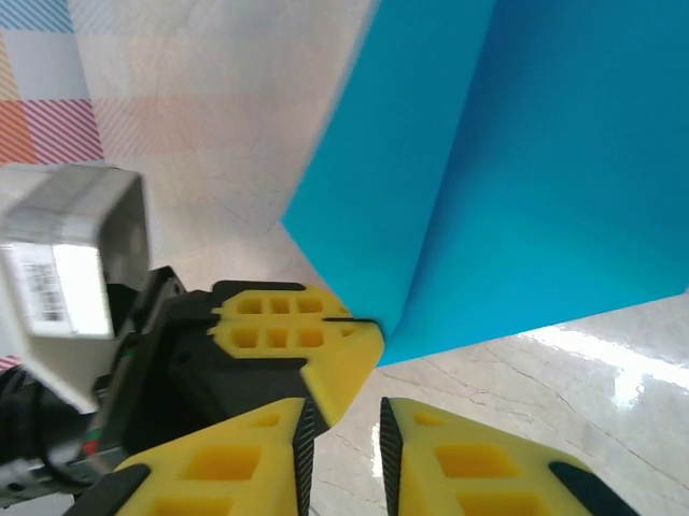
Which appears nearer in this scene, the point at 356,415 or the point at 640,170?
the point at 640,170

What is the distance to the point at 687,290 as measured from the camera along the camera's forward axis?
0.10 metres

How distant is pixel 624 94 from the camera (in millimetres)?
100

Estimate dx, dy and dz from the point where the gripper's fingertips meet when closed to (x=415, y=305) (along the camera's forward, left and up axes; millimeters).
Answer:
(70, -27, 17)

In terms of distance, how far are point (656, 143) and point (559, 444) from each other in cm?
10.0

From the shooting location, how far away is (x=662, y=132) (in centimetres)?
9.6

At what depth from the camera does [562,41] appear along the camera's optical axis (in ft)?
0.35

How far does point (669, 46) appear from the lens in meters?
0.09

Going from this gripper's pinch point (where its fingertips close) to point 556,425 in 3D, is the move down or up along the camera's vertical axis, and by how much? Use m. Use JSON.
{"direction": "down", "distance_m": 0.021}

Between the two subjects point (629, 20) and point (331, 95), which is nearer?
point (629, 20)

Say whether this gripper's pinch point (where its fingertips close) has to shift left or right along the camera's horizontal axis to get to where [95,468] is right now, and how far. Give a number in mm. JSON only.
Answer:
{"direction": "left", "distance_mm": 74}

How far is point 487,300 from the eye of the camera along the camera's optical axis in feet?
0.48

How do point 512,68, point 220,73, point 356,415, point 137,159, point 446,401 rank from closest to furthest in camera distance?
point 512,68
point 446,401
point 356,415
point 220,73
point 137,159

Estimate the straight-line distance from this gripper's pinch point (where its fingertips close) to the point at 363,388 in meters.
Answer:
0.14

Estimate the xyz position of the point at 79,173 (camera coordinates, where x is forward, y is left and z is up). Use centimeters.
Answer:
(12.8, 8.0, 2.6)

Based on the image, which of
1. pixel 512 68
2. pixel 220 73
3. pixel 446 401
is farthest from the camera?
pixel 220 73

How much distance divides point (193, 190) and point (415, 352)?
253 mm

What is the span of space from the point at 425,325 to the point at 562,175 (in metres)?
0.07

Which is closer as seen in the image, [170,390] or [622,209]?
[622,209]

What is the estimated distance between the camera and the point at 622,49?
0.320ft

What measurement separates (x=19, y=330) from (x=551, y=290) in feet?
0.50

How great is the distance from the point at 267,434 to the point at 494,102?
0.355 feet

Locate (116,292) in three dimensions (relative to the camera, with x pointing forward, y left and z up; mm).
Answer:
(131, 69, -10)

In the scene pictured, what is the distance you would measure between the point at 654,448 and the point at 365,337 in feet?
0.30

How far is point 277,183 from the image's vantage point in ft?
0.79

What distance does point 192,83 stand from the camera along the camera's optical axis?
29.8cm

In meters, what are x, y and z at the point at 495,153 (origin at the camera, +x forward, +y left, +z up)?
(0.127, -0.047, 0.032)
